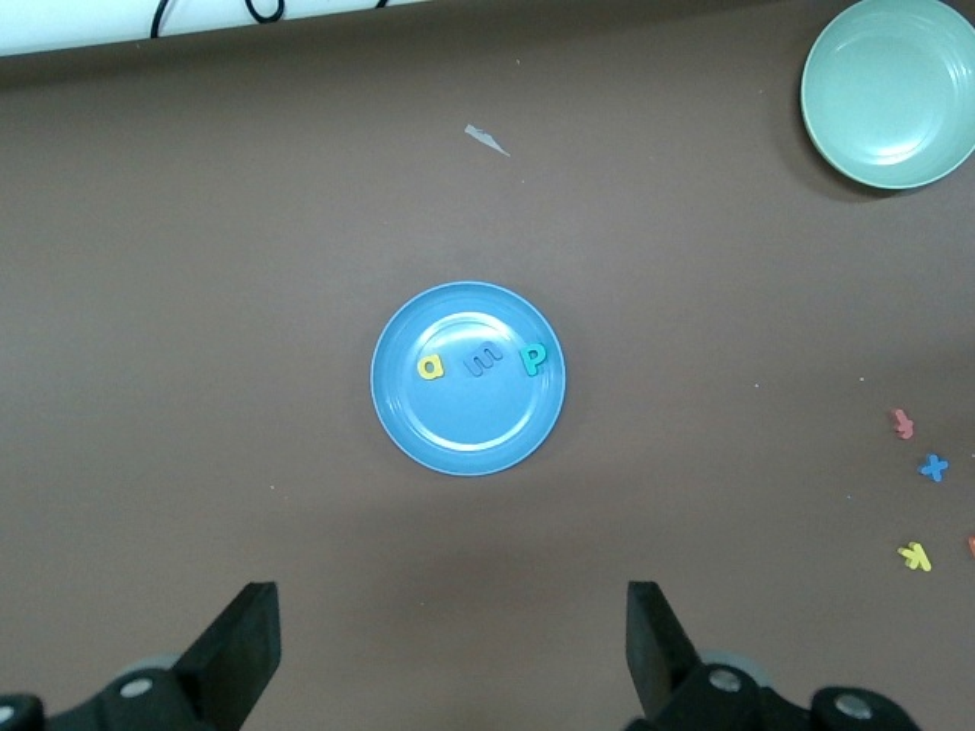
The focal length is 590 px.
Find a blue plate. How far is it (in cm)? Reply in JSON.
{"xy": [468, 364], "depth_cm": 61.4}
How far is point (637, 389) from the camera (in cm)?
62.6
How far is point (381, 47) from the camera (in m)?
0.61
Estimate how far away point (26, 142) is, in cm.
60.6
